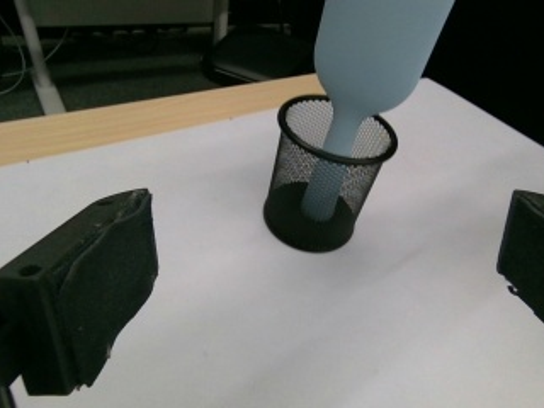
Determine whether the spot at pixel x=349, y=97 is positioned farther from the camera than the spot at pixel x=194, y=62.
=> No.
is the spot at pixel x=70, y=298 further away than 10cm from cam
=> No.
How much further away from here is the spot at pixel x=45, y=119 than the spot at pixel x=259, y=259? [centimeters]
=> From the camera, the spot at pixel x=45, y=119 is more distant than the spot at pixel x=259, y=259 by 11.9cm.
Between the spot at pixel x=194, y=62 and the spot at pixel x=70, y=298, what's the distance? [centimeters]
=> The estimated distance from the spot at pixel x=70, y=298 to the spot at pixel x=194, y=62 is 203.4cm.
